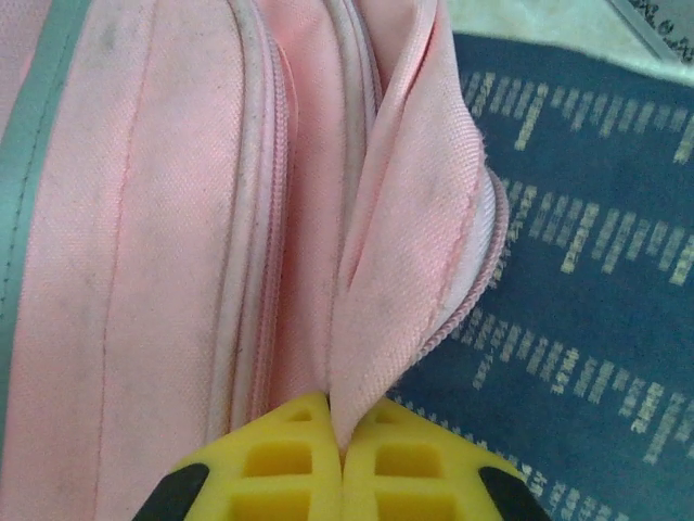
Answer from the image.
Where along the depth axis is the surface at (389, 435), counting from the camera in centimetres?
7.3
Guess how far the surface at (473, 455) is from the lens. In centimetres, please.
6.7
Need to know the nearer one: the surface at (205, 474) or the surface at (606, 38).
surface at (205, 474)
Find the depth of the surface at (345, 472). In centimetres, please.
6.3
Please report the distance between the lens and the surface at (285, 423). In centimetres, please.
7.7
How much is the distance from the surface at (606, 38) to the surface at (389, 435) in centimetres?
45.3
camera to the surface at (387, 375) distance pls
In centimetres, please.
7.4
